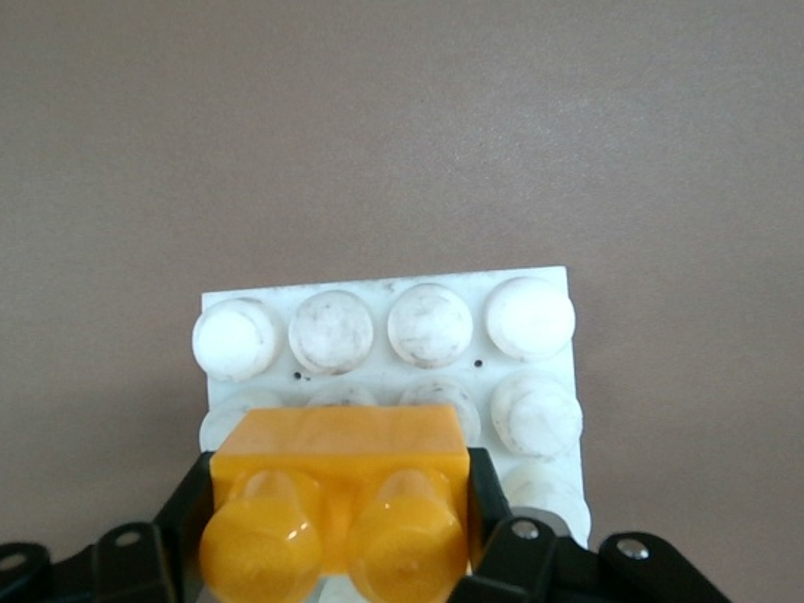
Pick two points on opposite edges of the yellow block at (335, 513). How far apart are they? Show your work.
Physical size ~ 4.5 cm
Edges: (335, 407), (335, 573)
Size in pixels = 573 - 407 = 166 px
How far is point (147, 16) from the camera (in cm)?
20.9
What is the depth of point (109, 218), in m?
0.208
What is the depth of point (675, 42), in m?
0.198
